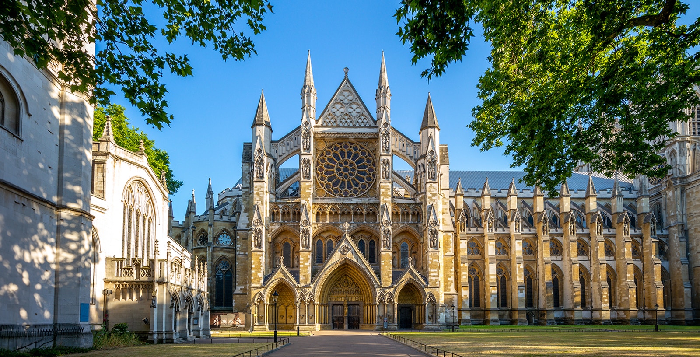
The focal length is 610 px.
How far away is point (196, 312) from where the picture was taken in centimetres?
3722

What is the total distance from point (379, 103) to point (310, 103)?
5951 mm

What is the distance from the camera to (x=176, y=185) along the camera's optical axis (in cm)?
5072

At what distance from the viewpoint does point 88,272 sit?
75.1 ft

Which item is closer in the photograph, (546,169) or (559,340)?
(546,169)

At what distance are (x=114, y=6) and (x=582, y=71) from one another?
14023mm

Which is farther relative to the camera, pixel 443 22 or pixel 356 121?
pixel 356 121

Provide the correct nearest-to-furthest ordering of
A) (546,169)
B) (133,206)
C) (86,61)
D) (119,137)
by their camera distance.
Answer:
1. (86,61)
2. (546,169)
3. (133,206)
4. (119,137)

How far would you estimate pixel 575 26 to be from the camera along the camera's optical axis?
20.5m

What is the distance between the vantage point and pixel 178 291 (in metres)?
31.8

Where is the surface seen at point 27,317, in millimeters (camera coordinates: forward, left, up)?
(19625, 10352, -4471)

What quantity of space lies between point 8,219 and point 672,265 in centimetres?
6377

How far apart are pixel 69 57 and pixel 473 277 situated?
178ft

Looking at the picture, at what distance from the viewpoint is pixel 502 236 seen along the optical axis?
63.2 metres

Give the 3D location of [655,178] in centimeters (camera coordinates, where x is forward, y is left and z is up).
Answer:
(6975, -3480, -2)

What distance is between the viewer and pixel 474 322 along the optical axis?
6056 cm

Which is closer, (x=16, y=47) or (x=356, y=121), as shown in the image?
(x=16, y=47)

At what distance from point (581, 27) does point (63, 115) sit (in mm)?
18552

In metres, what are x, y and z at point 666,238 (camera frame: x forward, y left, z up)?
(65.38, -33.78, -6.38)

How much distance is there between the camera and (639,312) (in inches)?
2493

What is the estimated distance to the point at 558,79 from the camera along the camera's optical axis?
20391 mm

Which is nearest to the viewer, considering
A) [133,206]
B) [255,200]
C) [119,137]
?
[133,206]

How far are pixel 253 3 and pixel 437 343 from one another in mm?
20491
